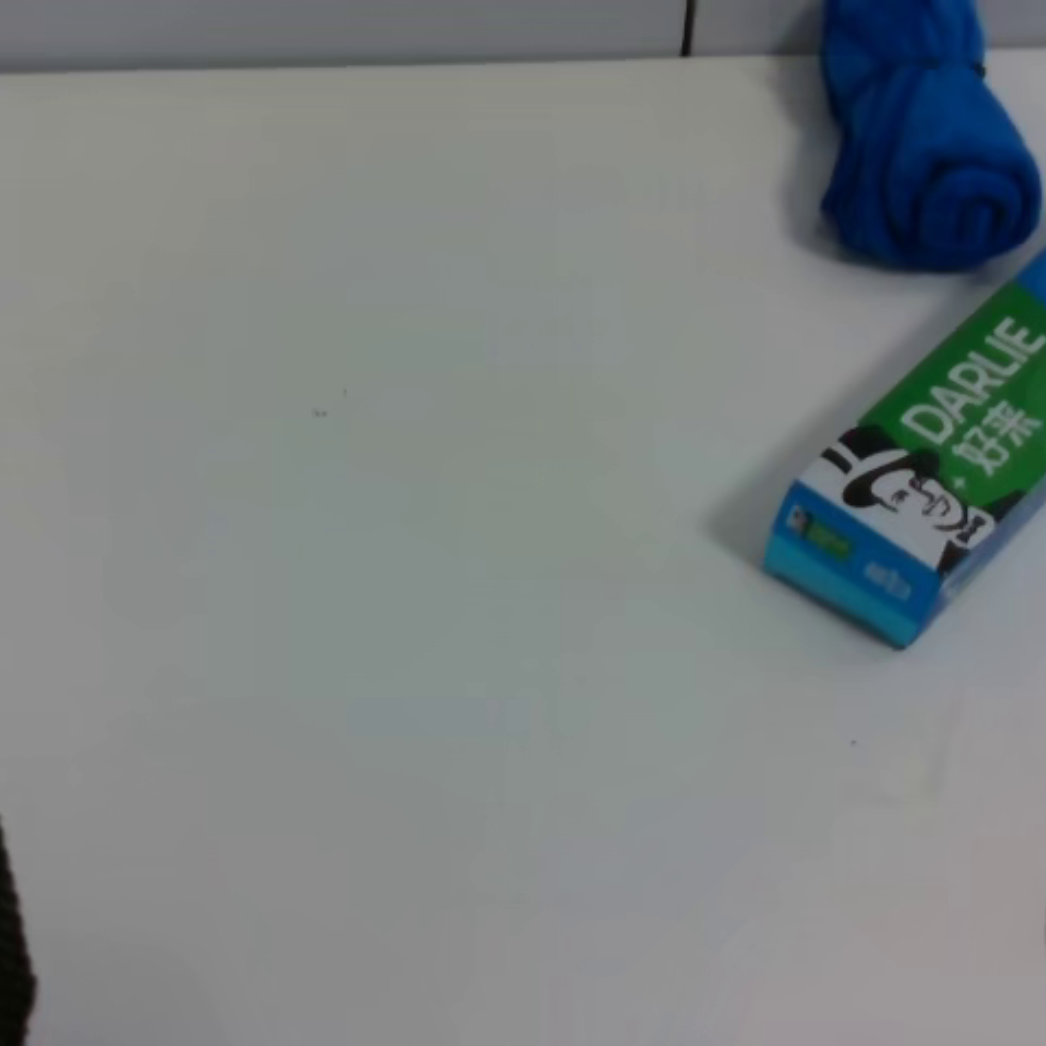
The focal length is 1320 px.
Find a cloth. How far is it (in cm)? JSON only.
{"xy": [929, 134], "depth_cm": 50.0}
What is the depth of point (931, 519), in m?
0.406
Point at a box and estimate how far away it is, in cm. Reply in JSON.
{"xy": [975, 436], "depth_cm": 42.5}
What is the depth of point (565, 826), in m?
0.388
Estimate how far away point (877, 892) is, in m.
0.376
